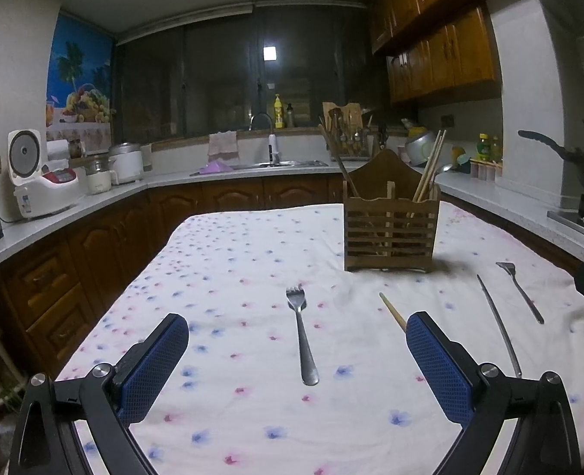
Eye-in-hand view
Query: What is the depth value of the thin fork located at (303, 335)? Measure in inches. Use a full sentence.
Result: The range from the camera to the thin fork located at (303, 335) is 10.7 in.
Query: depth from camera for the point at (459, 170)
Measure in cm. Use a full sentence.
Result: The camera sees the point at (459, 170) at a depth of 125.6 cm.
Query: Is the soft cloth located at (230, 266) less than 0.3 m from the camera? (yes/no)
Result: No
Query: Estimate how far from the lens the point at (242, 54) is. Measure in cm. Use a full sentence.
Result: From the viewpoint of this photo, the point at (242, 54) is 178.7 cm away.
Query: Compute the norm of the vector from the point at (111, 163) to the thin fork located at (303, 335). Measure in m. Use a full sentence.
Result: The real-world distance between the point at (111, 163) and the thin fork located at (303, 335) is approximately 1.791 m.
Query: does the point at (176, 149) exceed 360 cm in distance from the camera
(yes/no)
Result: No
